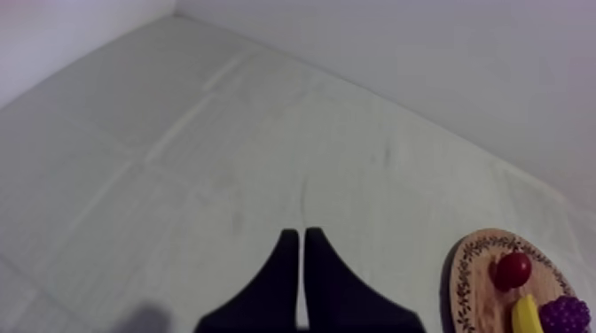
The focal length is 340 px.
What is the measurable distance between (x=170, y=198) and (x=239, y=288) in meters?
0.124

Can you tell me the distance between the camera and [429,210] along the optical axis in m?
0.445

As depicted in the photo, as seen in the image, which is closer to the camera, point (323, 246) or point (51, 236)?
point (323, 246)

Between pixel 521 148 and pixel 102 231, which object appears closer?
pixel 102 231

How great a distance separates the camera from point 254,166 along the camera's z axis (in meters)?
0.418

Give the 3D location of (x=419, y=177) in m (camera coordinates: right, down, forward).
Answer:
(0.184, 0.012, 0.496)

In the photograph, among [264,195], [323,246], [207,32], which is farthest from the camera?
[207,32]

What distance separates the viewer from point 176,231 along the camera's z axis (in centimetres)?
32.0

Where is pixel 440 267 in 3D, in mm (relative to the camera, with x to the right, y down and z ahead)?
(168, 117, 369)

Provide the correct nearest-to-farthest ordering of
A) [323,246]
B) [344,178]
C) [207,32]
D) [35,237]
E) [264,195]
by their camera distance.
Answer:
[323,246], [35,237], [264,195], [344,178], [207,32]

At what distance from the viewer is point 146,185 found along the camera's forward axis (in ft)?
1.152

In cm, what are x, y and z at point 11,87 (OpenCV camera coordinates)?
(-42.3, -12.1, 36.3)

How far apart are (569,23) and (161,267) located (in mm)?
750

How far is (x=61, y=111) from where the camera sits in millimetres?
393

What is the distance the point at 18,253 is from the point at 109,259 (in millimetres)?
101

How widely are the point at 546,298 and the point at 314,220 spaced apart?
351 mm

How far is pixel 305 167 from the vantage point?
1.444ft

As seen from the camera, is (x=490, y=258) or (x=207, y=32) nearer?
(x=490, y=258)

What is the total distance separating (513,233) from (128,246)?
0.525 metres

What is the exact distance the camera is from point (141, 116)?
1.412 ft

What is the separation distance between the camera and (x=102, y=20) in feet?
1.655

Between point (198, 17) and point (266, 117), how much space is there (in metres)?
0.383

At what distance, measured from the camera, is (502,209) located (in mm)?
504
